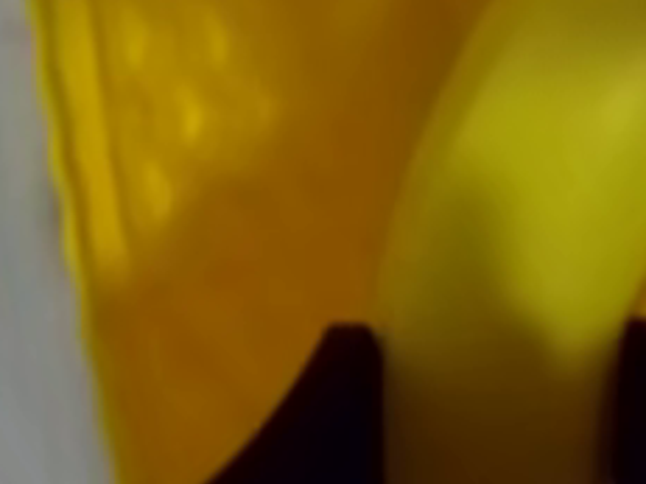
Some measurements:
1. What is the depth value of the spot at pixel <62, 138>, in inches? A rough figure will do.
The camera is 8 in from the spot at pixel <62, 138>.
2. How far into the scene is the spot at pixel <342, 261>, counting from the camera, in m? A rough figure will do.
The camera is 0.25 m from the spot at pixel <342, 261>.
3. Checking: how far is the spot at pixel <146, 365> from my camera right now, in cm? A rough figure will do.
Estimated at 20 cm.
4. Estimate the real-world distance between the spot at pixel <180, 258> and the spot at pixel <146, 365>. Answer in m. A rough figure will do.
Looks like 0.02 m.
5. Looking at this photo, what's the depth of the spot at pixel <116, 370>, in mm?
Its depth is about 196 mm.
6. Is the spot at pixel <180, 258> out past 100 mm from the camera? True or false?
True.
